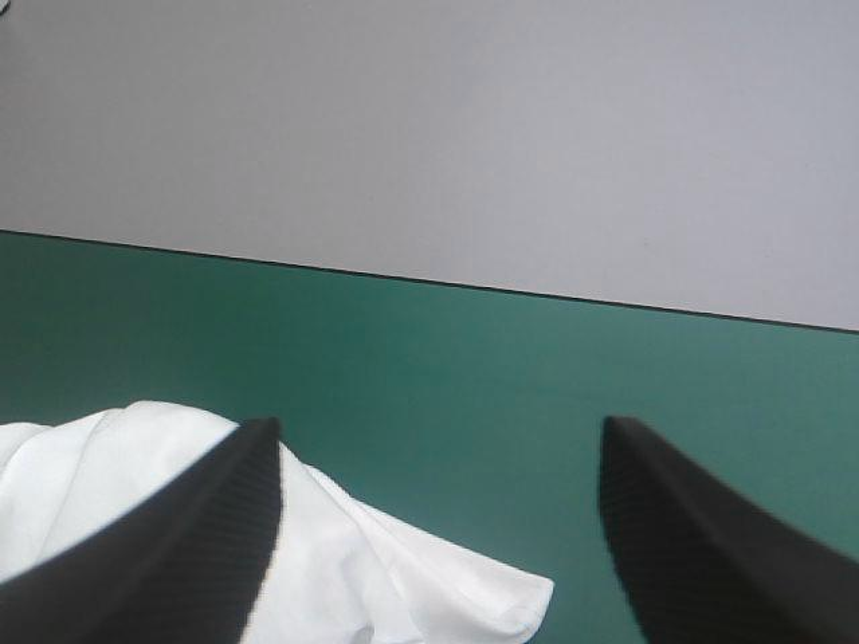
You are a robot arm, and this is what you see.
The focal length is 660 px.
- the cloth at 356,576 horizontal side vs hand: left
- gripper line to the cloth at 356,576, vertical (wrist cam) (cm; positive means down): 12.0
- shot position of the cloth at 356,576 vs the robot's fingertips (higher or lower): lower
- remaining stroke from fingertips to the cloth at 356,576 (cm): 9.7
